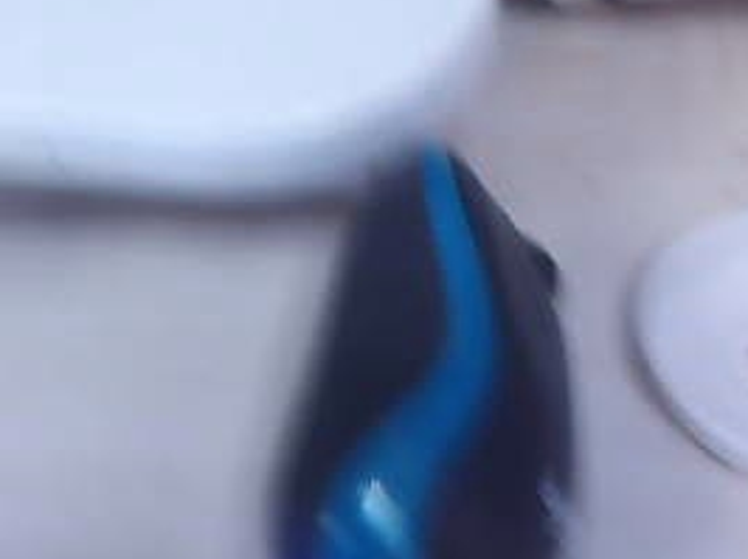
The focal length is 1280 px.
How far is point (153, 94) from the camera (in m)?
0.257
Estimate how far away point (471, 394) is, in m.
0.197
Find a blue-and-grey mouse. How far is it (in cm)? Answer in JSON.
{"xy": [423, 487], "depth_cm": 19.0}
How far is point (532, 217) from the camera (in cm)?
29.3
